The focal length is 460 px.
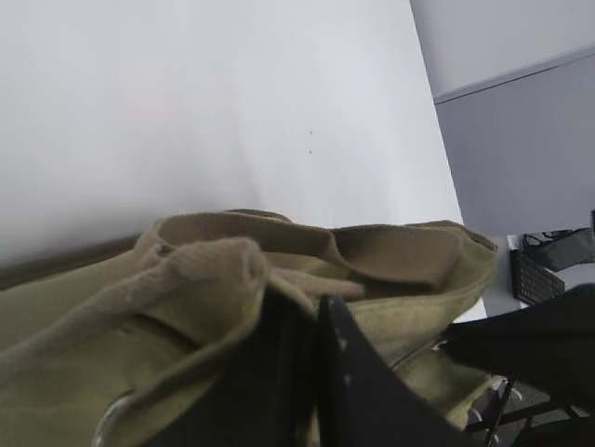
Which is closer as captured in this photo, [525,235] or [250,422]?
[250,422]

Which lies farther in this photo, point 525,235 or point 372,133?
point 525,235

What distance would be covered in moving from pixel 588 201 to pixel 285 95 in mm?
712

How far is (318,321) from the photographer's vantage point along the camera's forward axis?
106 millimetres

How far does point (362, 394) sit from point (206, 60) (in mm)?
331

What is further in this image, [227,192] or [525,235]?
[525,235]

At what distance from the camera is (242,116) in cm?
37.9

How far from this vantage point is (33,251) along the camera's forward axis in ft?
0.827

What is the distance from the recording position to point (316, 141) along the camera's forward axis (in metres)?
0.446

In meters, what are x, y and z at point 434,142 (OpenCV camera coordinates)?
(0.191, -0.091, 0.638)

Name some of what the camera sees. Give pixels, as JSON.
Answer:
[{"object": "olive cloth", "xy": [400, 255]}]

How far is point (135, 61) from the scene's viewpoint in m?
0.314

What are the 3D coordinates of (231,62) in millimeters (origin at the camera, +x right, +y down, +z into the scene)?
(-54, -120, 379)

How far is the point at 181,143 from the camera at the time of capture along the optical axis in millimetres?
332

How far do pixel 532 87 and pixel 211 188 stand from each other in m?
0.761

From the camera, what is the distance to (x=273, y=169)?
0.397m

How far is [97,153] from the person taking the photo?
28.5 centimetres
